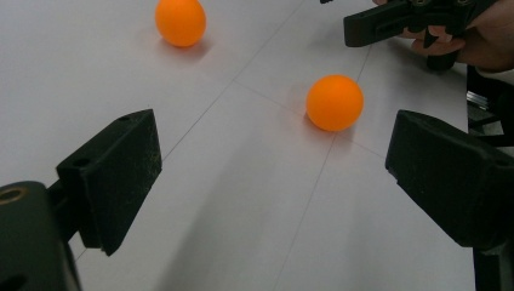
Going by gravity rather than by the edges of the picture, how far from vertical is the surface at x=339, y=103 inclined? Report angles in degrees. 45
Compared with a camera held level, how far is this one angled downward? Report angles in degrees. 54
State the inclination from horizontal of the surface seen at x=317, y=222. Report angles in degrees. 0
